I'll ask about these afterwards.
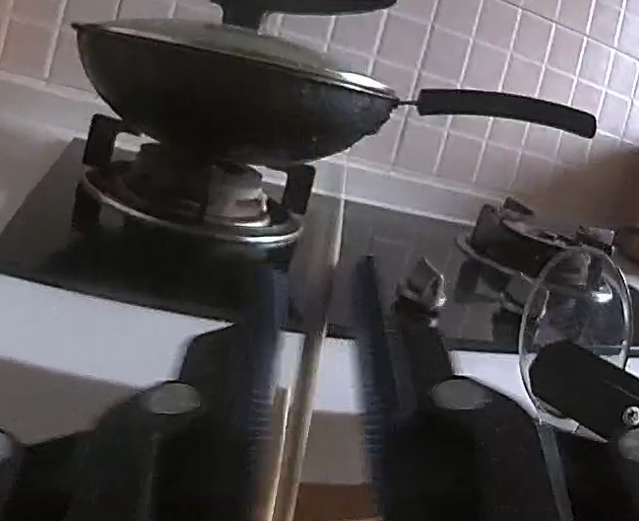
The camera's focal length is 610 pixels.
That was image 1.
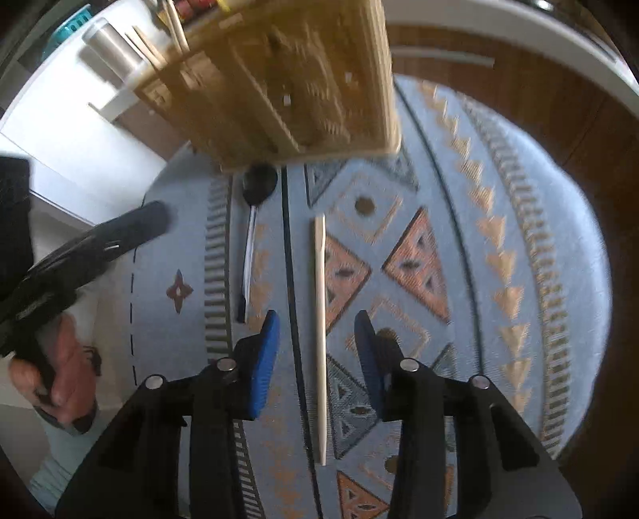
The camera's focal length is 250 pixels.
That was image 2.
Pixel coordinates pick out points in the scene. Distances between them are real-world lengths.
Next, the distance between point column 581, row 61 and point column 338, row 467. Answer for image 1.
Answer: I'd say 88.2 centimetres.
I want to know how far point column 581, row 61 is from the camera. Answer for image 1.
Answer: About 93.6 centimetres from the camera.
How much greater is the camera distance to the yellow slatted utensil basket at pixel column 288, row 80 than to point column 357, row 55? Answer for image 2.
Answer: That's about 2.3 centimetres.
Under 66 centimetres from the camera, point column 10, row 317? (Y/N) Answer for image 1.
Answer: Y
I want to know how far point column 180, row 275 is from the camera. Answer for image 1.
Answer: The depth is 40.6 centimetres.
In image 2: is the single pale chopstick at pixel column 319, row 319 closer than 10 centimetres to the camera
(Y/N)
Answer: N
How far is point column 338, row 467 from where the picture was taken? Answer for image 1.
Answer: About 31.3 centimetres from the camera.
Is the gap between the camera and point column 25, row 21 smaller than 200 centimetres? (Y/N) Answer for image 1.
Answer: Y
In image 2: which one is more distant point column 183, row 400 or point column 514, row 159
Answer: point column 514, row 159
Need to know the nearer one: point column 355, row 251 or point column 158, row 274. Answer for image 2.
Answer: It's point column 355, row 251.
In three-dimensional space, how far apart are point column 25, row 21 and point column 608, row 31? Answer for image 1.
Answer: Best guess: 94.8 centimetres.
